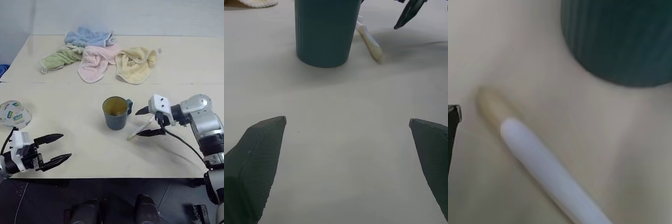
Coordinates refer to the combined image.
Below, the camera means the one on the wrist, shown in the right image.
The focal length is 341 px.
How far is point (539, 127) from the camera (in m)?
0.145
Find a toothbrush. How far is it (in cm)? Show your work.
Position in the image: (569, 197)
Edges: (556, 206), (580, 185)
Size in pixels = sqrt((580 - 556)**2 + (206 - 185)**2) = 32 px
Real size ~ 1.2 cm
Depth = focal length * real size / size in pixels = 341 * 1.2 / 32 = 12.8 cm
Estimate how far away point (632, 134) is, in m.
0.145
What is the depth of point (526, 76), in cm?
15.6
